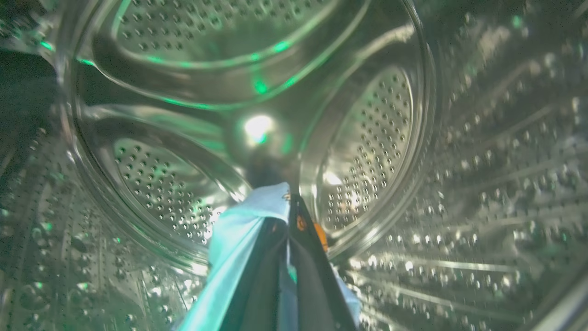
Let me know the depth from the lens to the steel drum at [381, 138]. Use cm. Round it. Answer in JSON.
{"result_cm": 36}
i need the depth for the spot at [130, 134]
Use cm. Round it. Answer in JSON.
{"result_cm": 31}
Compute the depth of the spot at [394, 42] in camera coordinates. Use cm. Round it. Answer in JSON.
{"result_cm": 29}
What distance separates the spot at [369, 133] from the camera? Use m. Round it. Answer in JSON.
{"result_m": 0.35}
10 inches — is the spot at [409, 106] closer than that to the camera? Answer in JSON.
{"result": false}
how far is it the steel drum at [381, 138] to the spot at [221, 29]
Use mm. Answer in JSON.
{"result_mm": 271}
